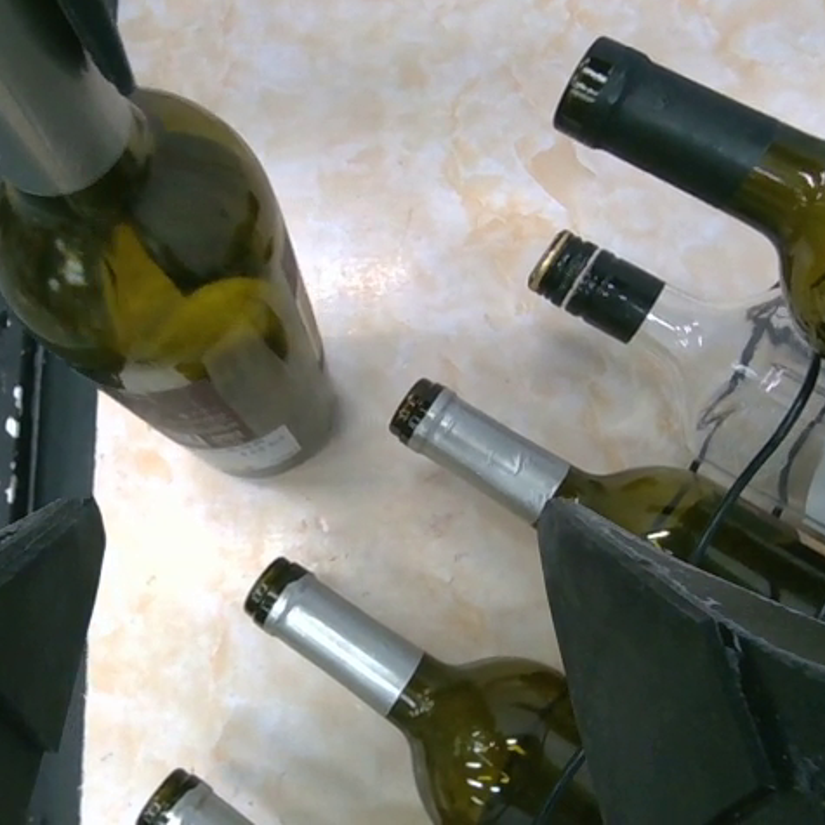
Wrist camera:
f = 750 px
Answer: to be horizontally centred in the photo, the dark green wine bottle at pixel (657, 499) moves left.
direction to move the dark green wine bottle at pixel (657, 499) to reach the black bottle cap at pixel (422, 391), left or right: left
